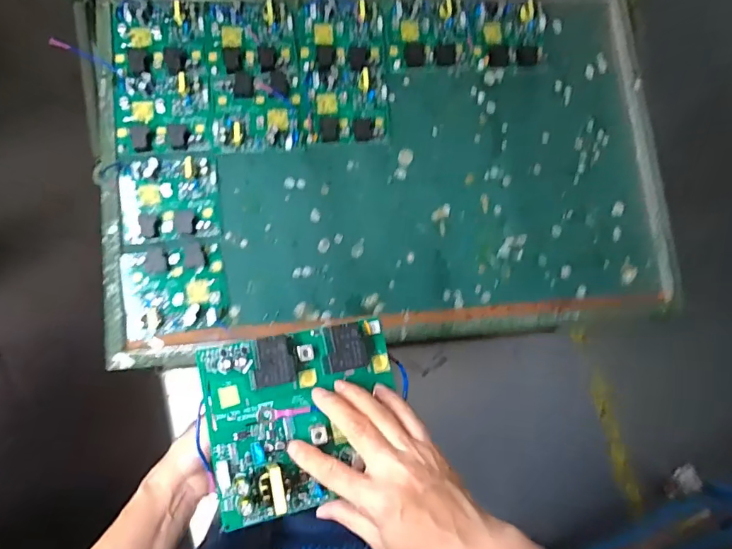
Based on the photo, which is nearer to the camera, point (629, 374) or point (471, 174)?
point (471, 174)

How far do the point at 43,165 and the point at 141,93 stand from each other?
85.9 cm

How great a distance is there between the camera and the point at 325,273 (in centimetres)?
67.7

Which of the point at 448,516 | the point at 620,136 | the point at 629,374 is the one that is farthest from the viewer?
the point at 629,374

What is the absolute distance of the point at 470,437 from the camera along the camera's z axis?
44.94 inches

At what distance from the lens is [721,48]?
6.293 feet

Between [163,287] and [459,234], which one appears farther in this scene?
[459,234]

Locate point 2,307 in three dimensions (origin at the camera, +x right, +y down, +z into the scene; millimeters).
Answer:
(-805, 73, 985)

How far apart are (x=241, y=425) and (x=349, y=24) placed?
0.639m

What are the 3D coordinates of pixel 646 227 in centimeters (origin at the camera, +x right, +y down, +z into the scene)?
(43.4, -7.4, 77.9)

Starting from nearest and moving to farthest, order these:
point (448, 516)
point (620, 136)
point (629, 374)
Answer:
point (448, 516) < point (620, 136) < point (629, 374)

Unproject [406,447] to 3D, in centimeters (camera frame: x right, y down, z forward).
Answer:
(2.4, 10.7, 29.3)

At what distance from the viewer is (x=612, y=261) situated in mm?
764

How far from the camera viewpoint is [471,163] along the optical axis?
74.5cm

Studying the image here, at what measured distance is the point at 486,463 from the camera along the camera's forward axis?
111.7 centimetres

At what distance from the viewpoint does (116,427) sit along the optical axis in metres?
0.990

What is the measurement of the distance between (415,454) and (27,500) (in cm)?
92.9

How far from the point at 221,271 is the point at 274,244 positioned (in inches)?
3.26

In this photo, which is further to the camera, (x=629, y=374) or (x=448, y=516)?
(x=629, y=374)

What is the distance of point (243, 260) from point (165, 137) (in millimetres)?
204

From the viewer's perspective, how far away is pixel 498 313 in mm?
710

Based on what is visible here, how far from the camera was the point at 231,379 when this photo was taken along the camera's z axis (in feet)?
1.005

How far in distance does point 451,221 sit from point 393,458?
490 mm
